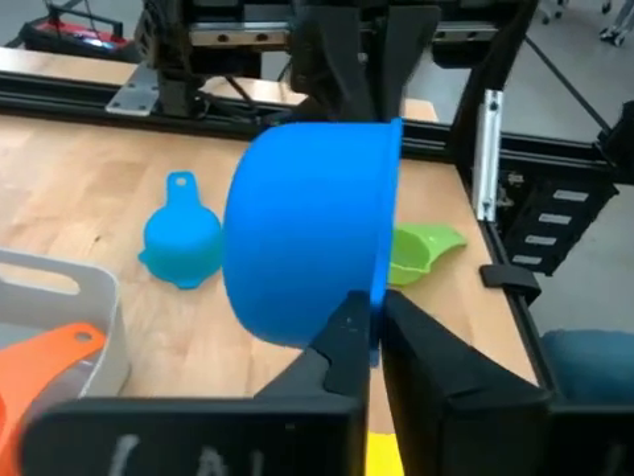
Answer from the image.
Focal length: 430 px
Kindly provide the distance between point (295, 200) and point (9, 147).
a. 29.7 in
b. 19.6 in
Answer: b. 19.6 in
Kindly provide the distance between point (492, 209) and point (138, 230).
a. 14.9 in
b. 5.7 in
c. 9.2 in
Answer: a. 14.9 in
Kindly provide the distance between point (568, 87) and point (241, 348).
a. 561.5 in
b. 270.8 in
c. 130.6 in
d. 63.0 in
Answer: c. 130.6 in
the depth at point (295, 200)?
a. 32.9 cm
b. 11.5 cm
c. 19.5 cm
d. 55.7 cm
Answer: b. 11.5 cm
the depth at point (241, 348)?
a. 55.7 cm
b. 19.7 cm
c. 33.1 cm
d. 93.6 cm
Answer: c. 33.1 cm
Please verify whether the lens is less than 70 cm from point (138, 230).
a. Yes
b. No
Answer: a. Yes
